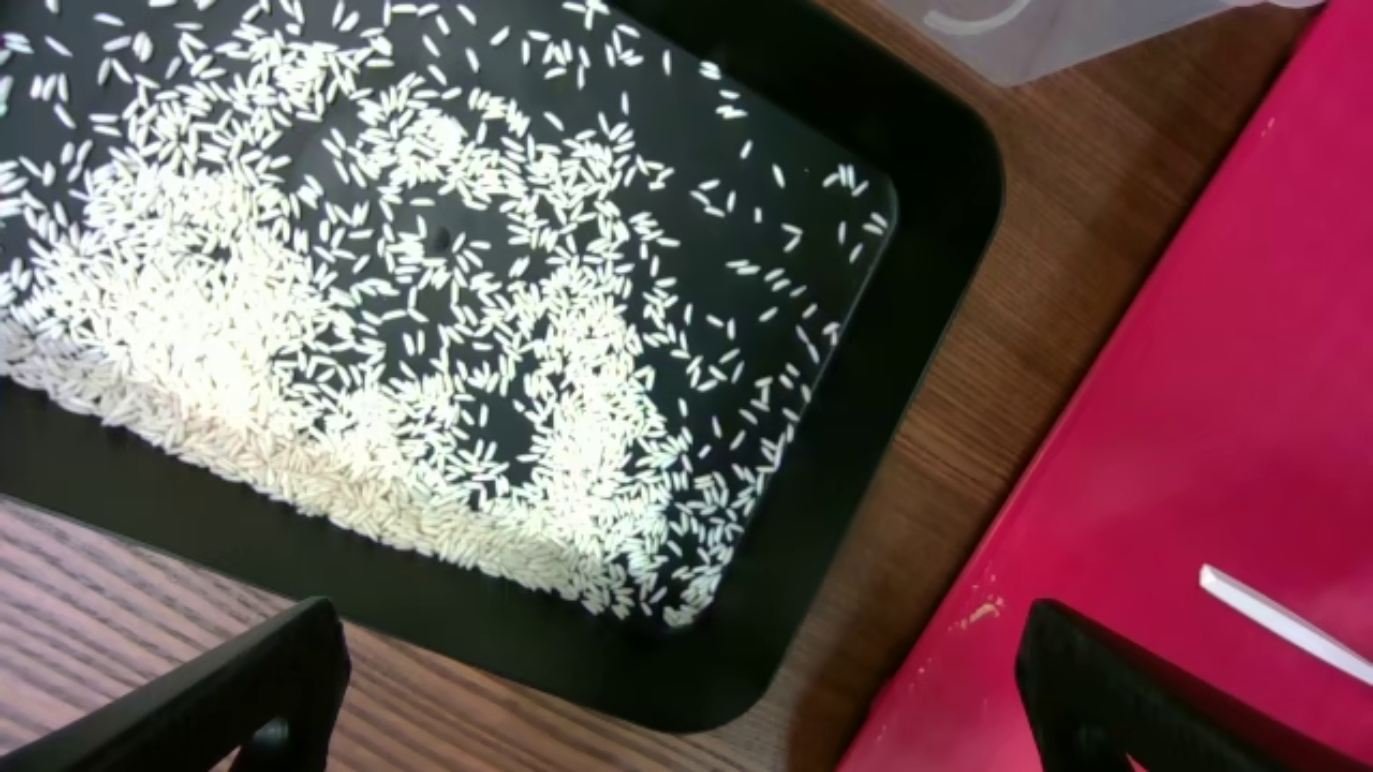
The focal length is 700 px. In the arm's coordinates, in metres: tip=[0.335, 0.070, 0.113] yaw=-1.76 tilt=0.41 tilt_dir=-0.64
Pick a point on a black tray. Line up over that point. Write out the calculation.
Black tray: pixel (683, 678)
Where the gripper would land: (612, 462)
Offset right in the picture ≈ 0.020 m
Offset up in the picture ≈ -0.063 m
Picture right, in the arm's axes = (cos(yaw), sin(yaw)) = (cos(-1.76), sin(-1.76)) = (-0.188, -0.982)
Picture up, in the arm's axes = (-sin(yaw), cos(yaw)) = (0.982, -0.188)
Move = offset right × picture right + offset up × picture up = 0.020 × (-0.188, -0.982) + (-0.063) × (0.982, -0.188) = (-0.066, -0.008) m
Goal = tip + move = (0.335, 0.070) + (-0.066, -0.008) = (0.269, 0.062) m
Length of the move = √((-0.066)² + (-0.008)²) = 0.066 m
Lined up before the move (within 0.02 m)? 0.066 ≥ 0.02, so no
